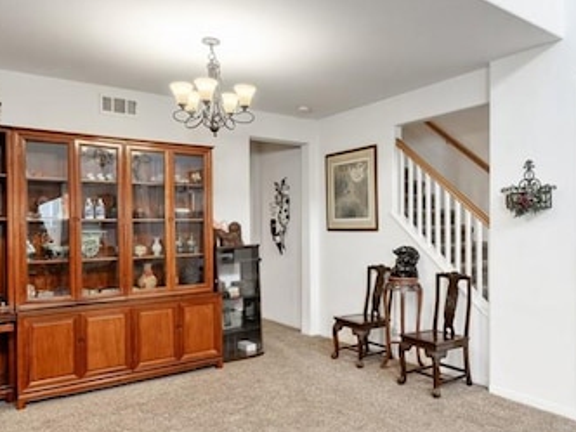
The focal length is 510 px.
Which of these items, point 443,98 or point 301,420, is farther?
point 443,98

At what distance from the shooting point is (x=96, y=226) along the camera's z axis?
4.57 meters

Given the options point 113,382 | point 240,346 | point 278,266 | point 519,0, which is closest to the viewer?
point 519,0

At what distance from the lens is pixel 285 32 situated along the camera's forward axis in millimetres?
3400

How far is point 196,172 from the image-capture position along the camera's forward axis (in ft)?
16.2

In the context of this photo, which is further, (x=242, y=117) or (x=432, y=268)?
(x=242, y=117)

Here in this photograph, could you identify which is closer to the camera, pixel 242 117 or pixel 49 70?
pixel 49 70

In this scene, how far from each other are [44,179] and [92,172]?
36cm

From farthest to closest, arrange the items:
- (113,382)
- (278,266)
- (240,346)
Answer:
(278,266) → (240,346) → (113,382)

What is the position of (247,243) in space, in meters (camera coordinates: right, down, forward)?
(-0.41, 0.30, 5.52)

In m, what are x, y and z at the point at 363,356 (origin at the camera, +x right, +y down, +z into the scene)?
(0.75, 1.37, 4.87)

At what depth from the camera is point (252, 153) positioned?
277 inches

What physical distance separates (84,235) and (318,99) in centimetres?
248

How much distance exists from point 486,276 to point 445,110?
60.3 inches

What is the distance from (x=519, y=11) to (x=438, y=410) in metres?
2.69

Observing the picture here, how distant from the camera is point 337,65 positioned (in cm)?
404

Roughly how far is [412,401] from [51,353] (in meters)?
2.74

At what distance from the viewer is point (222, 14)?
3163mm

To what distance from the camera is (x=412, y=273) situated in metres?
4.60

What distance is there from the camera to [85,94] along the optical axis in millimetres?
4787

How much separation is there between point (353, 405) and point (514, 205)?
6.09ft

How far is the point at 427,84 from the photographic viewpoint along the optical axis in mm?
4536

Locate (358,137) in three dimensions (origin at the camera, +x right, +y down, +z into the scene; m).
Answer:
(0.78, -0.84, 5.46)
